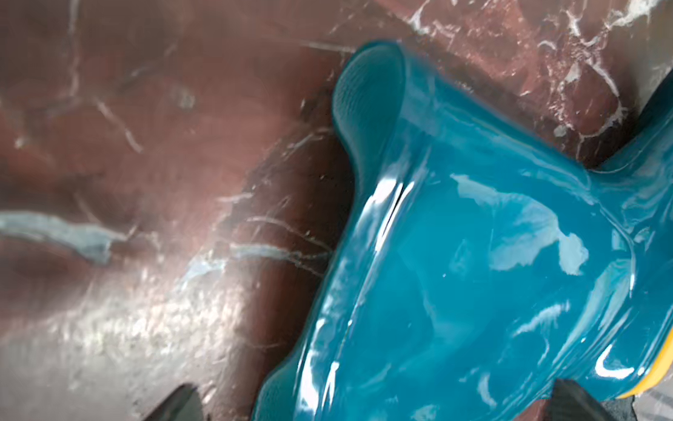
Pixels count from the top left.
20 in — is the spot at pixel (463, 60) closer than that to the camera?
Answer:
yep
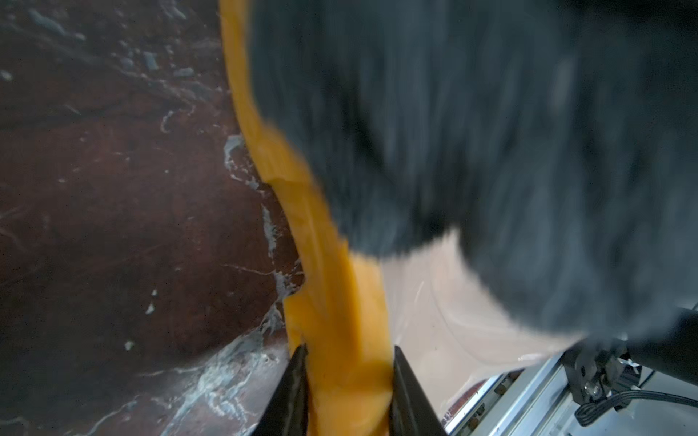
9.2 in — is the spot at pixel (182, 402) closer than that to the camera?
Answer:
yep
